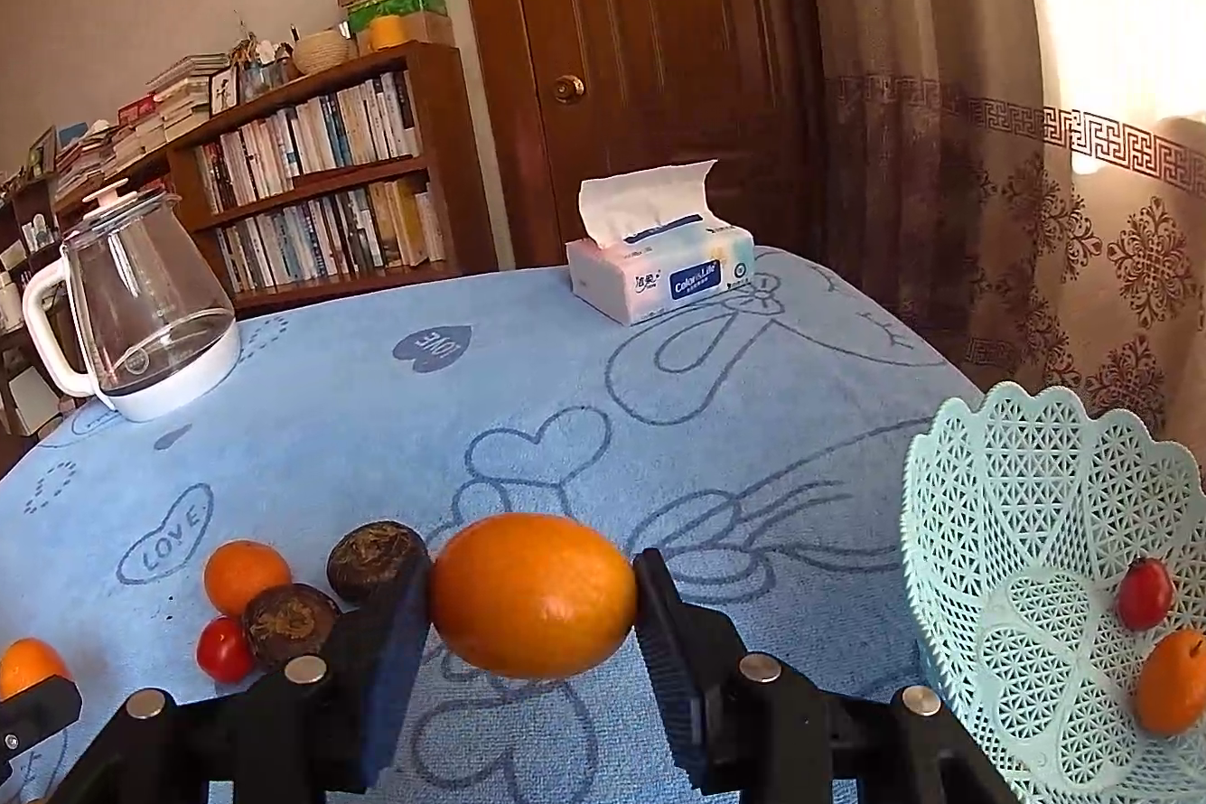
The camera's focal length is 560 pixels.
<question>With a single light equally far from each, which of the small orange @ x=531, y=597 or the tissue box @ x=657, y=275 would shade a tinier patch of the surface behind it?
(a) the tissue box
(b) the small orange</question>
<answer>b</answer>
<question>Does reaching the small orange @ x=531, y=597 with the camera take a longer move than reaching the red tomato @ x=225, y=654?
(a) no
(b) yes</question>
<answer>a</answer>
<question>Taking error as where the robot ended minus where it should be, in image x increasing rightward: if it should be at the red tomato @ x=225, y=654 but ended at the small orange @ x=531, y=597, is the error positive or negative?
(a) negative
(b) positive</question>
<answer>b</answer>
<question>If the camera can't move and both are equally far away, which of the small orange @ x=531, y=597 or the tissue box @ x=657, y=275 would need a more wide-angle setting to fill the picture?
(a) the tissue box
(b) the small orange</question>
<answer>a</answer>
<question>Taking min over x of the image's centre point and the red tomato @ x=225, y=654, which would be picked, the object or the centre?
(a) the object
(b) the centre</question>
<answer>a</answer>
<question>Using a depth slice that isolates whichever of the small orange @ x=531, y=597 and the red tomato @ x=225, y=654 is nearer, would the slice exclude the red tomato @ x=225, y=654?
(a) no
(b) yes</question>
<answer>b</answer>
